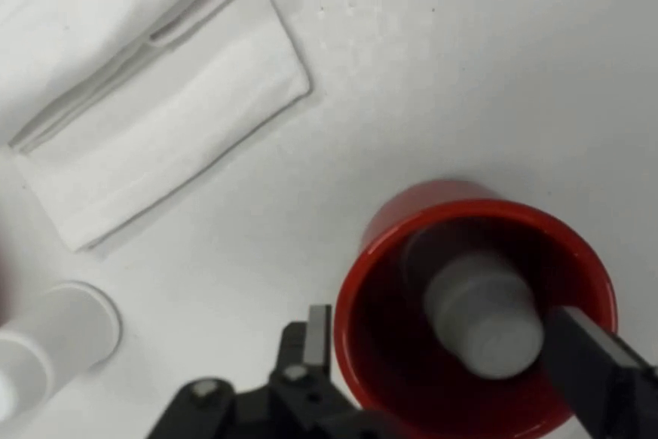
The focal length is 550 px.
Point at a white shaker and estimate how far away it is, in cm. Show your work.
Position in the image: (41, 351)
Edge pixels: (11, 320), (60, 389)
Apparent size = sqrt((60 - 11)^2 + (389 - 320)^2) = 85 px
True size: about 3.6 cm
Depth = focal length * true size / apparent size = 550 * 3.6 / 85 = 23.3 cm
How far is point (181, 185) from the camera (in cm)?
25.5
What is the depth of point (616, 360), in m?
0.132
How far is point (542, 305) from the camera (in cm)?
23.0
